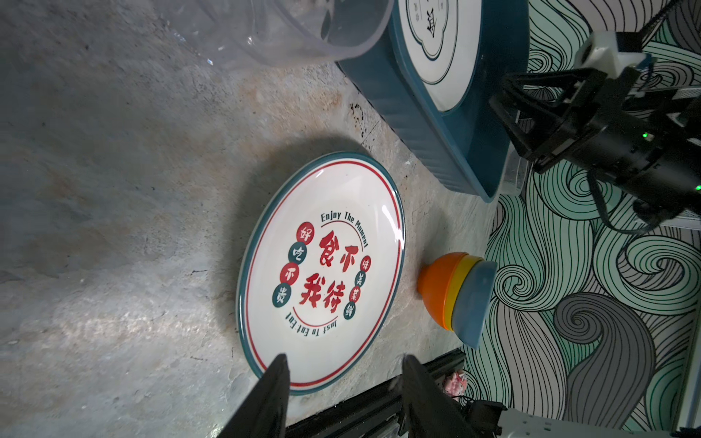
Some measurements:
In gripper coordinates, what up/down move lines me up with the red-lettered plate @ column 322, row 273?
5.0 cm down

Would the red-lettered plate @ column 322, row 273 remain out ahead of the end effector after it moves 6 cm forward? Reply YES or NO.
YES

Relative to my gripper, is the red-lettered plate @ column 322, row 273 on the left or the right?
left

